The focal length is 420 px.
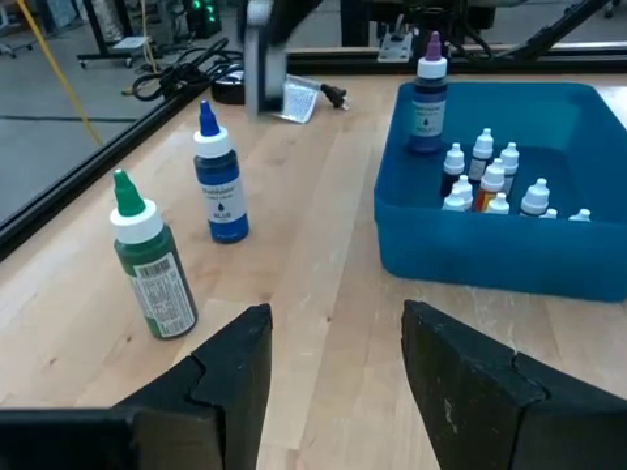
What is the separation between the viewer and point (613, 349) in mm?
274

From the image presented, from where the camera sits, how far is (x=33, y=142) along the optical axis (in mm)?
2315

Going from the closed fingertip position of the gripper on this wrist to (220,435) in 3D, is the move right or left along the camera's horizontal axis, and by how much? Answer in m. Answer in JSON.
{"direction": "left", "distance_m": 0.018}

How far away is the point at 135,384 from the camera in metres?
0.27

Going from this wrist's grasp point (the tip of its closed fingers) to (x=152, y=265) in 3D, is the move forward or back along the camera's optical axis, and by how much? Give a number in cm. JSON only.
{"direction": "forward", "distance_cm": 14.0}

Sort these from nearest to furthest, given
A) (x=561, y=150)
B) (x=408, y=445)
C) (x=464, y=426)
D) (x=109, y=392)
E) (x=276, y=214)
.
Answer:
(x=464, y=426)
(x=408, y=445)
(x=109, y=392)
(x=276, y=214)
(x=561, y=150)

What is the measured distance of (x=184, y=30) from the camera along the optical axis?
3.45 meters

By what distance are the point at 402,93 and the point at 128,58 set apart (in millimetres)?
3481

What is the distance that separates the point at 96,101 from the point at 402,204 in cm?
291.0

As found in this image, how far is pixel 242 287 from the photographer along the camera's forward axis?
33.5cm

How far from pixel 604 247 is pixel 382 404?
17.1 centimetres

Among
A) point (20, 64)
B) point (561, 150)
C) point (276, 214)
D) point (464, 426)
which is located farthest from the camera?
point (20, 64)

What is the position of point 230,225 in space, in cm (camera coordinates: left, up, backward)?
(7.3, 0.9, -36.5)

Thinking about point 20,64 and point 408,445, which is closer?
point 408,445

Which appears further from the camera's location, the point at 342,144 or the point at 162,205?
the point at 342,144

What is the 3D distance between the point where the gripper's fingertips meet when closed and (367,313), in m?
0.20

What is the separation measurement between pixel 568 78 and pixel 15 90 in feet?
12.12

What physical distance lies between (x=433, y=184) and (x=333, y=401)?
261mm

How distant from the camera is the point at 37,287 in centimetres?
34.1

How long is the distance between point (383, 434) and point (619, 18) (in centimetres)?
446.2

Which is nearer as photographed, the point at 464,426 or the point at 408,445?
the point at 464,426

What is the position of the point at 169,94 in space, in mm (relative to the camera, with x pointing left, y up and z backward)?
(229, 222, -658)

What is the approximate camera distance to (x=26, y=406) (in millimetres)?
256

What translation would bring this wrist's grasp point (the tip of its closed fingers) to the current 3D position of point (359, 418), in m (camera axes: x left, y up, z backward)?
(-0.022, -0.086, -0.135)

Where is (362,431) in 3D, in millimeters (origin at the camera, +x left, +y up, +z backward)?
(-27, -111, -238)

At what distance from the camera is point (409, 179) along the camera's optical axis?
0.45 meters

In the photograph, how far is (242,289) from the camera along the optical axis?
334mm
